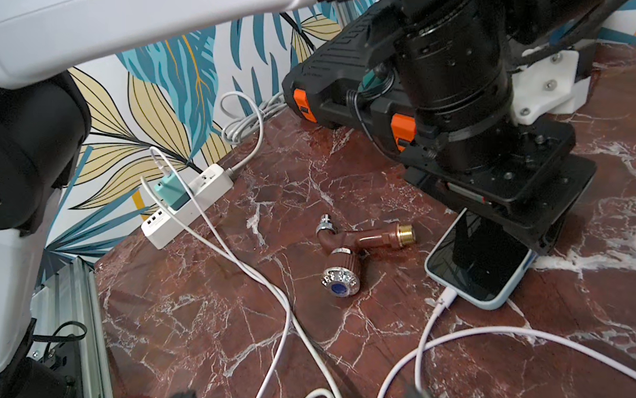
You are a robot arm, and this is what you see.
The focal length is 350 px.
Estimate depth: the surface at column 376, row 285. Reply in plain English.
It's 35.6cm away.
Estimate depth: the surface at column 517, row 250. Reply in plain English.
It's 30.6cm away.
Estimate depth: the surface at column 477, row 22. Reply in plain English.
It's 18.8cm away.
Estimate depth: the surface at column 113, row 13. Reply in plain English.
It's 16.3cm away.
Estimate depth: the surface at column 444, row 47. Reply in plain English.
It's 19.1cm away.
